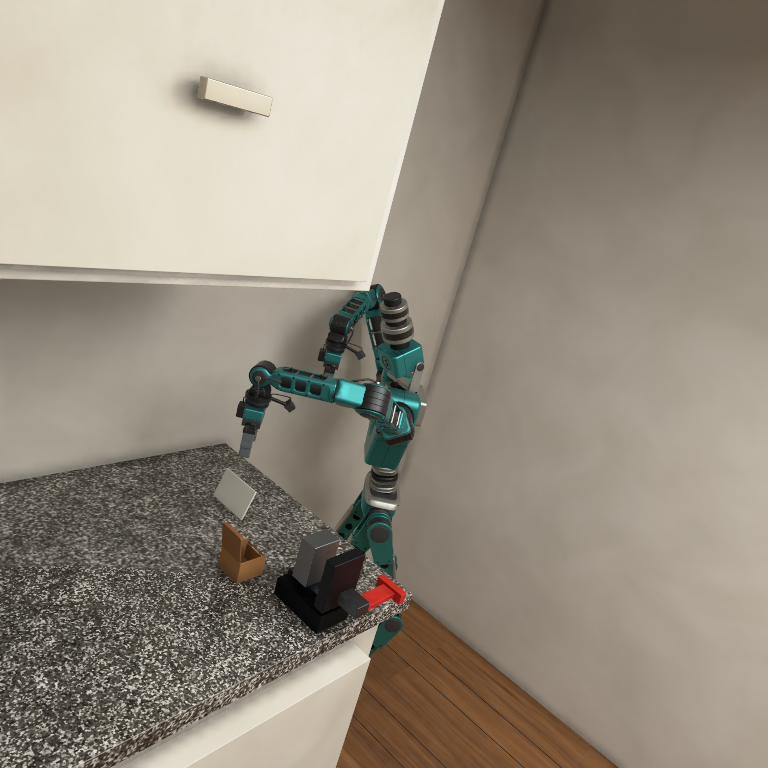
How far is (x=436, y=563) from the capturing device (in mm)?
3069

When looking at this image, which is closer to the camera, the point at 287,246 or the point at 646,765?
the point at 287,246

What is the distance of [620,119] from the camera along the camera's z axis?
7.698 ft

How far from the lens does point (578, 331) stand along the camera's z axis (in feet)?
8.26

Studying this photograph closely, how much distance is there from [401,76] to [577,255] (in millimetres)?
1428

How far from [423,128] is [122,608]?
1.78 metres

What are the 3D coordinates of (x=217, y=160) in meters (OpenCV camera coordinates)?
(-0.265, -0.355, 1.048)

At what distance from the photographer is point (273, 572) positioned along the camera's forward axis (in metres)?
1.67

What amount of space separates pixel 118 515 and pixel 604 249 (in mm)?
1859

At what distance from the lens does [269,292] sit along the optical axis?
2110 mm

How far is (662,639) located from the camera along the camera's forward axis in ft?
7.88

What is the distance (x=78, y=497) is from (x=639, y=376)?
187.1cm

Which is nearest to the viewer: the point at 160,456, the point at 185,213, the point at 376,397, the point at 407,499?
the point at 185,213

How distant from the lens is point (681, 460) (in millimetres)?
2306

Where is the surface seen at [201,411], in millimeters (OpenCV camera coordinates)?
(-584, 88, 2111)

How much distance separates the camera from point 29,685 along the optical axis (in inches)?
47.12

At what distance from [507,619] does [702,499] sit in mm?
1009

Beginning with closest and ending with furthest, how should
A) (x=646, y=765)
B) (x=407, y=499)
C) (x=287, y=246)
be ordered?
(x=287, y=246) < (x=646, y=765) < (x=407, y=499)

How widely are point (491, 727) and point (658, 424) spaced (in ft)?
4.40

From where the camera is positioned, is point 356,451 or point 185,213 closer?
point 185,213

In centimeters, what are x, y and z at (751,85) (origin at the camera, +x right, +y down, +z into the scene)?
(115.4, -93.8, 207.1)

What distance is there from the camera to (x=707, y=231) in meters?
2.19
